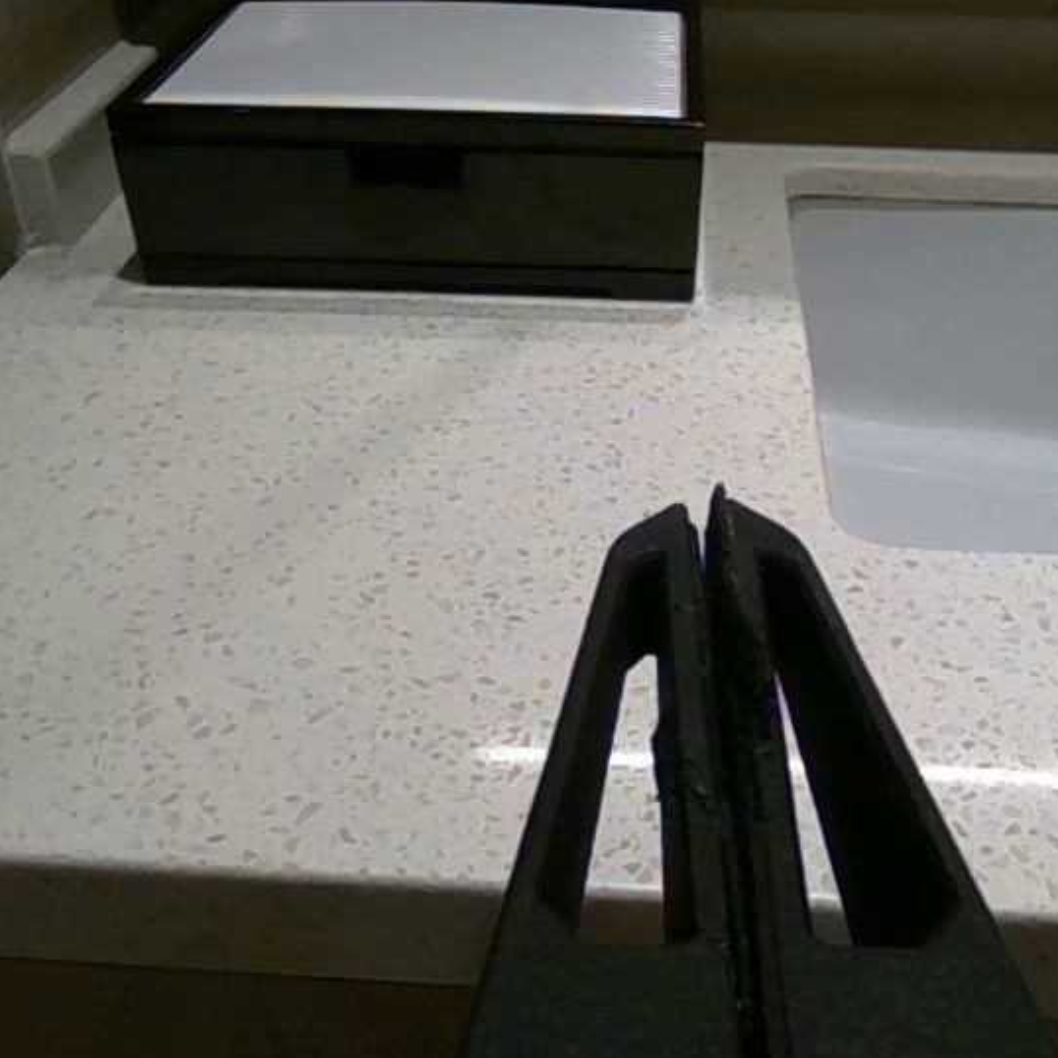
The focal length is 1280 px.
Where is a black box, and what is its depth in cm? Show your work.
Pixel: (286, 197)
Endpoints: (114, 154), (702, 128)
Span in the image = sqrt((702 - 114)**2 + (154 - 128)**2) = 589 px
Physical span ~ 21.2 cm
Distance = focal length * physical span / span in the image = 1280 * 21.2 / 589 = 46.1 cm
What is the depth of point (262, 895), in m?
0.283
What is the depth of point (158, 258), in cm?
48.7
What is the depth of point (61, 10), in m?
0.537
